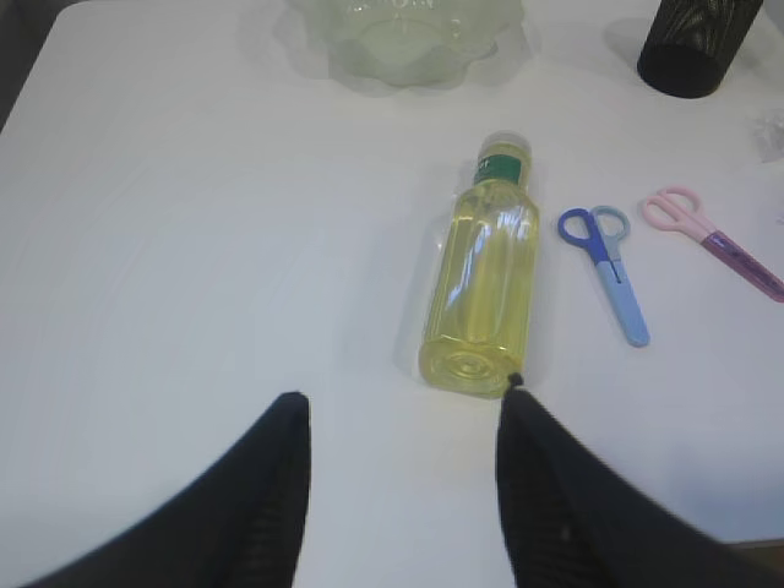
Out of the blue scissors and the bottle at [472, 348], which is closer to the end effector?
=> the bottle
